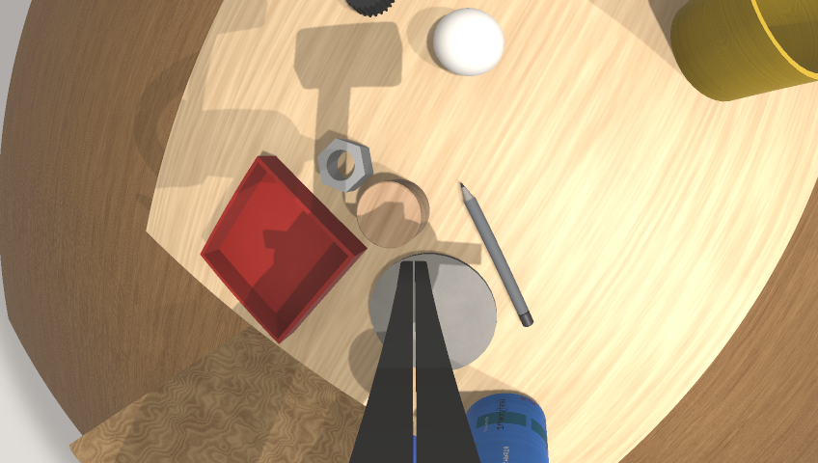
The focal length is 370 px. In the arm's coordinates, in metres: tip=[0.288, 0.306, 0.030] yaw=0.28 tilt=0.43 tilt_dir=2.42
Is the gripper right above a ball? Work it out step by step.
Ball: pixel (469, 41)
Spot straight below the gripper: (453, 222)
Error right in the picture ≈ 0.016 m
Error up in the picture ≈ 0.108 m
Picture right, in the arm's axes = (cos(yaw), sin(yaw)) = (cos(0.28), sin(0.28)) = (0.961, 0.276)
Picture up, in the arm's axes = (-sin(yaw), cos(yaw)) = (-0.276, 0.961)
Move = error right × picture right + error up × picture up = 0.016 × (0.961, 0.276) + 0.108 × (-0.276, 0.961) = (-0.014, 0.108) m
Goal = tip + move = (0.288, 0.306) + (-0.014, 0.108) = (0.274, 0.414) m
Distance to move = √((-0.014)² + 0.108²) = 0.109 m
Lined up (within 0.02 m)? 0.109 ≥ 0.02, so no
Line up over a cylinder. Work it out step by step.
Cylinder: pixel (393, 212)
Spot straight below the gripper: (453, 222)
Error right in the picture ≈ -0.032 m
Error up in the picture ≈ 0.010 m
Picture right, in the arm's axes = (cos(yaw), sin(yaw)) = (cos(0.28), sin(0.28)) = (0.961, 0.276)
Picture up, in the arm's axes = (-sin(yaw), cos(yaw)) = (-0.276, 0.961)
Move = error right × picture right + error up × picture up = -0.032 × (0.961, 0.276) + 0.010 × (-0.276, 0.961) = (-0.034, 0.001) m
Goal = tip + move = (0.288, 0.306) + (-0.034, 0.001) = (0.254, 0.307) m
Distance to move = √((-0.034)² + 0.001²) = 0.034 m
Lined up before the move (within 0.02 m)? 0.034 ≥ 0.02, so no
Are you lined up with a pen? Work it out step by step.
Pen: pixel (497, 258)
Spot straight below the gripper: (453, 222)
Error right in the picture ≈ 0.031 m
Error up in the picture ≈ -0.020 m
Picture right, in the arm's axes = (cos(yaw), sin(yaw)) = (cos(0.28), sin(0.28)) = (0.961, 0.276)
Picture up, in the arm's axes = (-sin(yaw), cos(yaw)) = (-0.276, 0.961)
Move = error right × picture right + error up × picture up = 0.031 × (0.961, 0.276) + (-0.020) × (-0.276, 0.961) = (0.035, -0.011) m
Goal = tip + move = (0.288, 0.306) + (0.035, -0.011) = (0.323, 0.295) m
Distance to move = √(0.035² + (-0.011)²) = 0.037 m
Lined up (within 0.02 m)? 0.037 ≥ 0.02, so no
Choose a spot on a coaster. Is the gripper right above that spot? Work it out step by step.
Coaster: pixel (453, 303)
Spot straight below the gripper: (453, 222)
Error right in the picture ≈ 0.003 m
Error up in the picture ≈ -0.055 m
Picture right, in the arm's axes = (cos(yaw), sin(yaw)) = (cos(0.28), sin(0.28)) = (0.961, 0.276)
Picture up, in the arm's axes = (-sin(yaw), cos(yaw)) = (-0.276, 0.961)
Move = error right × picture right + error up × picture up = 0.003 × (0.961, 0.276) + (-0.055) × (-0.276, 0.961) = (0.018, -0.052) m
Goal = tip + move = (0.288, 0.306) + (0.018, -0.052) = (0.306, 0.254) m
Distance to move = √(0.018² + (-0.052)²) = 0.055 m
Lined up (within 0.02 m)? 0.055 ≥ 0.02, so no
